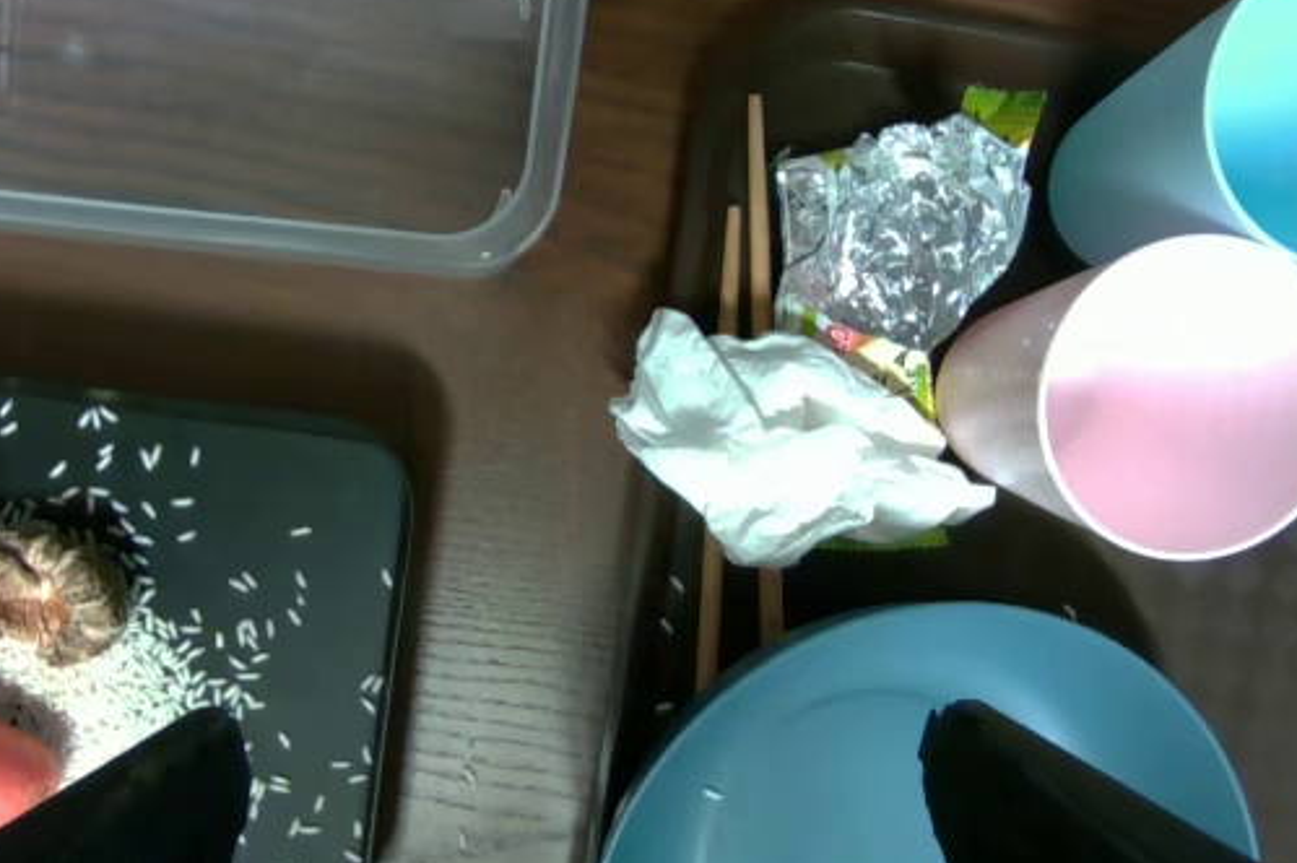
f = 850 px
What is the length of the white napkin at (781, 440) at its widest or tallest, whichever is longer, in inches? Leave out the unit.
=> 3.8
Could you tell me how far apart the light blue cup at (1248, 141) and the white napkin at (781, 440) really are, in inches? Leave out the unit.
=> 6.6
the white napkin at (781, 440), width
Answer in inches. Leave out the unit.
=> 2.4
